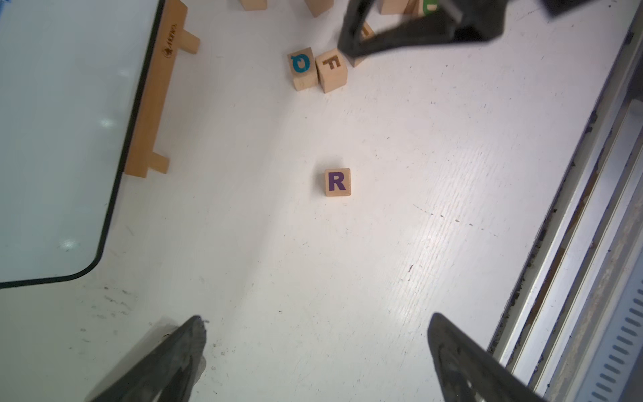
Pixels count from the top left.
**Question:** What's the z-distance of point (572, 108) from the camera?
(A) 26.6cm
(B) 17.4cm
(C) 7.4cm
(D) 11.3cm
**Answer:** A

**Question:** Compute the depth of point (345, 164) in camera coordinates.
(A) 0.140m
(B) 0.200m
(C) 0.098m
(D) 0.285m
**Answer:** D

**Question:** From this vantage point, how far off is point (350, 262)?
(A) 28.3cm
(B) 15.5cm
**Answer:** A

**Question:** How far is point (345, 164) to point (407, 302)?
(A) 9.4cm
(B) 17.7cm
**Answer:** B

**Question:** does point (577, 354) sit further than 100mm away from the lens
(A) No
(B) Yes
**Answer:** B

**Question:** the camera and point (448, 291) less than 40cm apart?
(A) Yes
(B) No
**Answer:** A

